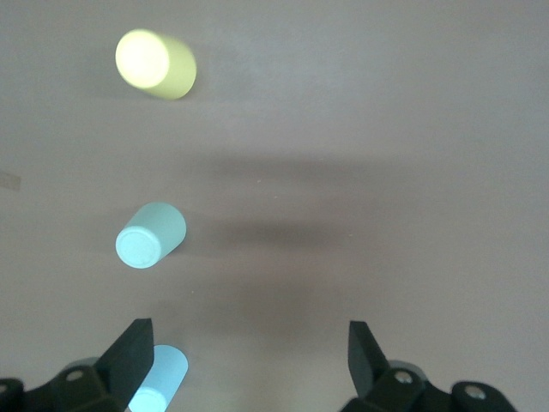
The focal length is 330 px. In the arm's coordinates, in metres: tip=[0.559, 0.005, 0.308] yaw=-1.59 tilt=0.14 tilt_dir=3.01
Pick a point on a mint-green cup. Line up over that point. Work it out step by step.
Mint-green cup: pixel (151, 236)
Where the gripper would land: (269, 193)
Offset right in the image ≈ -0.139 m
Offset up in the image ≈ -0.033 m
Image right, in the arm's axes = (cos(yaw), sin(yaw)) = (cos(-1.59), sin(-1.59)) = (-0.019, -1.000)
Image up, in the arm's axes = (-sin(yaw), cos(yaw)) = (1.000, -0.019)
Move = offset right × image right + offset up × image up = -0.139 × (-0.019, -1.000) + (-0.033) × (1.000, -0.019) = (-0.030, 0.140) m
Target = tip + move = (0.559, 0.005) + (-0.030, 0.140) = (0.529, 0.145) m
Distance to move = √((-0.030)² + 0.140²) = 0.143 m
Lined up before the move (within 0.02 m)? 0.143 ≥ 0.02, so no
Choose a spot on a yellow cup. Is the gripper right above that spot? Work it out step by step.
Yellow cup: pixel (154, 63)
Where the gripper would land: (269, 193)
Offset right in the image ≈ -0.114 m
Offset up in the image ≈ 0.157 m
Image right, in the arm's axes = (cos(yaw), sin(yaw)) = (cos(-1.59), sin(-1.59)) = (-0.019, -1.000)
Image up, in the arm's axes = (-sin(yaw), cos(yaw)) = (1.000, -0.019)
Move = offset right × image right + offset up × image up = -0.114 × (-0.019, -1.000) + 0.157 × (1.000, -0.019) = (0.159, 0.111) m
Target = tip + move = (0.559, 0.005) + (0.159, 0.111) = (0.718, 0.116) m
Distance to move = √(0.159² + 0.111²) = 0.194 m
Lined up (within 0.02 m)? 0.194 ≥ 0.02, so no
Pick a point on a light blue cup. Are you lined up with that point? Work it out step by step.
Light blue cup: pixel (159, 378)
Where the gripper would land: (269, 193)
Offset right in the image ≈ -0.165 m
Offset up in the image ≈ -0.261 m
Image right, in the arm's axes = (cos(yaw), sin(yaw)) = (cos(-1.59), sin(-1.59)) = (-0.019, -1.000)
Image up, in the arm's axes = (-sin(yaw), cos(yaw)) = (1.000, -0.019)
Move = offset right × image right + offset up × image up = -0.165 × (-0.019, -1.000) + (-0.261) × (1.000, -0.019) = (-0.258, 0.170) m
Target = tip + move = (0.559, 0.005) + (-0.258, 0.170) = (0.301, 0.175) m
Distance to move = √((-0.258)² + 0.170²) = 0.309 m
Lined up (within 0.02 m)? 0.309 ≥ 0.02, so no
